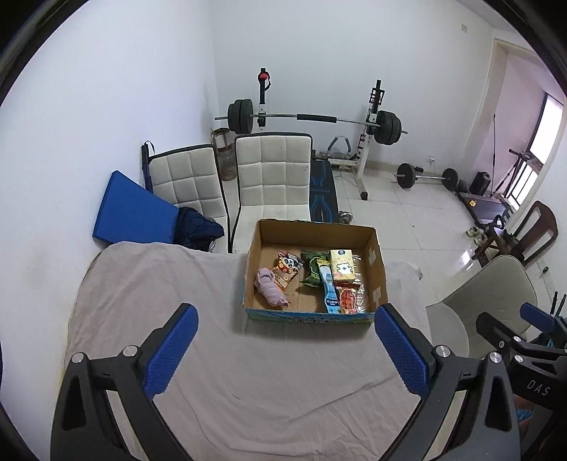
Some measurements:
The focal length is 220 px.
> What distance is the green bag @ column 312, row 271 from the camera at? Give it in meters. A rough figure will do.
around 0.56 m
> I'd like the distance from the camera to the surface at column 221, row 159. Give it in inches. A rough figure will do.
around 75 in
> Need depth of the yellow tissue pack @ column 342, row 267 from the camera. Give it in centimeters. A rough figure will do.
around 56 cm
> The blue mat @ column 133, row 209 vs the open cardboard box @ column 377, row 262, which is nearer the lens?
the open cardboard box
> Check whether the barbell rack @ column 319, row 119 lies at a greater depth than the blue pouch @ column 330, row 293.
yes
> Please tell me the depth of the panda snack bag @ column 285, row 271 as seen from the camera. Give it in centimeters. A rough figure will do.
around 57 cm
